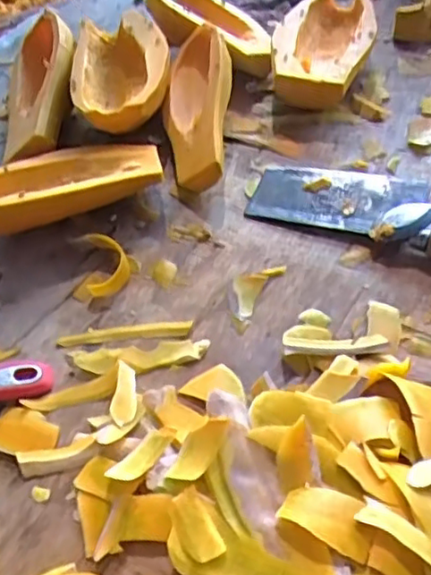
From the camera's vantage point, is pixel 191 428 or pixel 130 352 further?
pixel 130 352

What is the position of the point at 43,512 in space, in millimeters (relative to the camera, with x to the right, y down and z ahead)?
(-126, 165, 466)

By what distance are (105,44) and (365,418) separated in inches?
22.20

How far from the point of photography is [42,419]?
510 mm

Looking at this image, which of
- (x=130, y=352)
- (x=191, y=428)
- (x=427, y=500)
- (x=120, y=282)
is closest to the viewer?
(x=427, y=500)

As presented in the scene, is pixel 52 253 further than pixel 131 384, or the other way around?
pixel 52 253

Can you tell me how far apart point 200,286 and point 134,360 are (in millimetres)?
99

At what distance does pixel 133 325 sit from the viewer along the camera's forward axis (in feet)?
1.879

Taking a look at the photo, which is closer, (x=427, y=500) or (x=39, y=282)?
(x=427, y=500)

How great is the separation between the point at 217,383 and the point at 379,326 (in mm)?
147

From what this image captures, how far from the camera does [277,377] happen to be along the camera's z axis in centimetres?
52.7

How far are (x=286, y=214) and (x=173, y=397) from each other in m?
0.234

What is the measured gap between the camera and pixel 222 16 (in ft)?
2.715

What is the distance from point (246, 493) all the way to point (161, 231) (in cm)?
29.8

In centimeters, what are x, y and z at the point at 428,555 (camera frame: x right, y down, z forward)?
(13.5, 17.0, 39.9)

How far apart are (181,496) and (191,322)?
16.9 centimetres

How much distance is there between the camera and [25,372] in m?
0.534

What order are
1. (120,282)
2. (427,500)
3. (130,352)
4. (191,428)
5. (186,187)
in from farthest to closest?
(186,187), (120,282), (130,352), (191,428), (427,500)

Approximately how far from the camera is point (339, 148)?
71.2 cm

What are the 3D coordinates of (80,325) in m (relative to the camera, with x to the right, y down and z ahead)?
(-0.122, 0.034, 0.581)

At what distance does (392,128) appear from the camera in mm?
734

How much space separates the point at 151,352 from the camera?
0.548 metres

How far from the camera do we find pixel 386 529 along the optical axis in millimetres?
410
